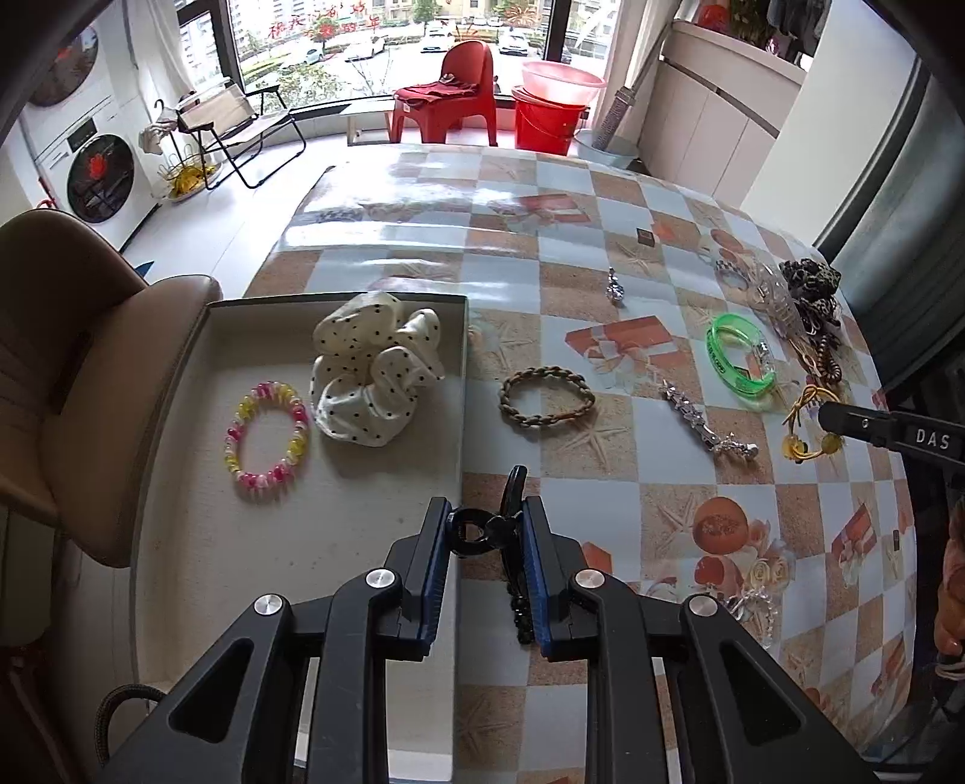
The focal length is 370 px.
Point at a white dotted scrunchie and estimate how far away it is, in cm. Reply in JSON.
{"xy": [377, 355], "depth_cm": 21.0}
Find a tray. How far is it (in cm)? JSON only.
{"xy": [212, 548], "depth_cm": 18.1}
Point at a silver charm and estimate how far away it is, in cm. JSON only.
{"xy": [718, 445], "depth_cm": 24.1}
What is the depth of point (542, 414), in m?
0.245
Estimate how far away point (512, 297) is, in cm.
28.8
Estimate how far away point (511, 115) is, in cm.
149.9
